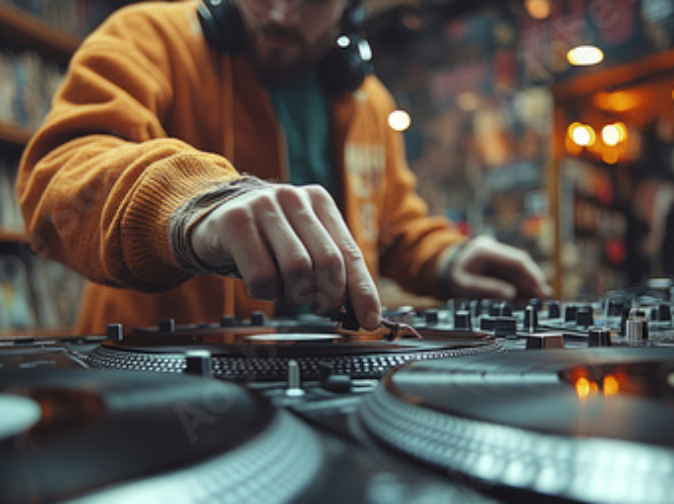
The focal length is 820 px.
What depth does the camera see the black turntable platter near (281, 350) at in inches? About 24.1 inches
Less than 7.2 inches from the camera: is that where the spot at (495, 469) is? No
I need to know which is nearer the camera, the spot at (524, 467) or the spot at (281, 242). The spot at (524, 467)
